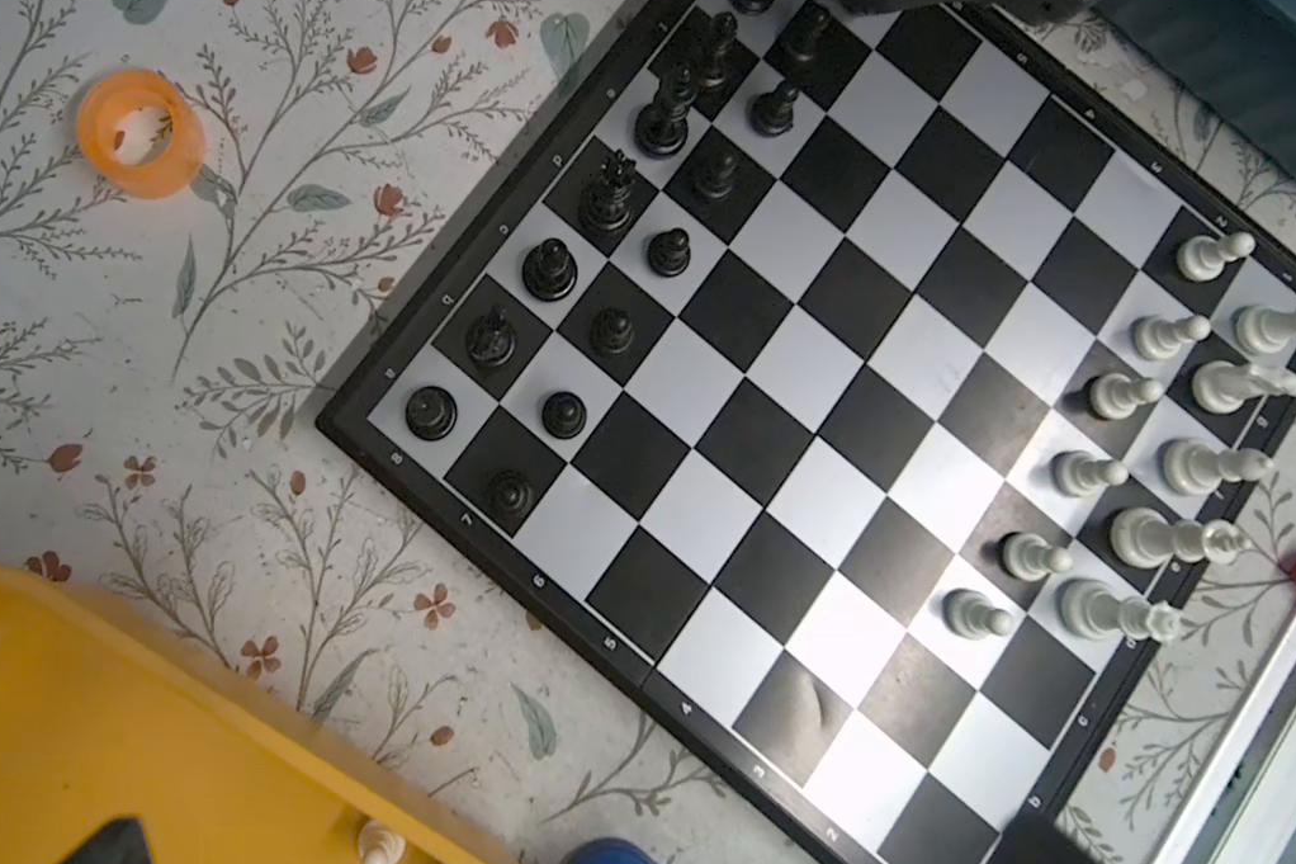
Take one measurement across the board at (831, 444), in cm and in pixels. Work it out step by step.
True size ≈ 27.8 cm
Opposite edges: (628, 692), (1109, 107)
Size in the image = sqrt((1109 - 628)^2 + (692 - 107)^2) = 757 px
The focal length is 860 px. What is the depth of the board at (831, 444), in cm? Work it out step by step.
Depth = focal length * true size / size in the image = 860 * 27.8 / 757 = 31.6 cm
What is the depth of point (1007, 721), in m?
0.30
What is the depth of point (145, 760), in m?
0.29
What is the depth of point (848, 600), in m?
0.30
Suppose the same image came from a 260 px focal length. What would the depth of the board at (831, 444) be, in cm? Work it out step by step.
Depth = focal length * true size / size in the image = 260 * 27.8 / 757 = 9.5 cm
